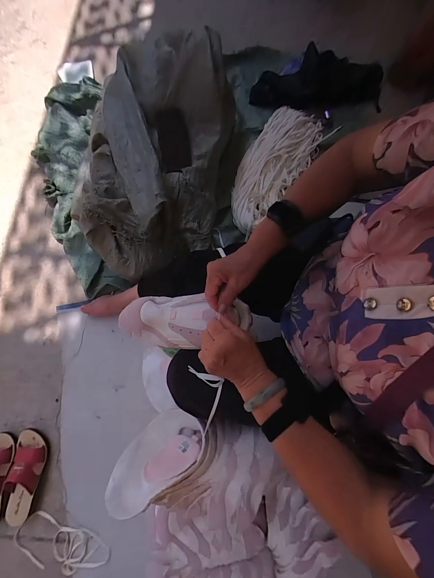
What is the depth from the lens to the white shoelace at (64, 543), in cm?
69.1
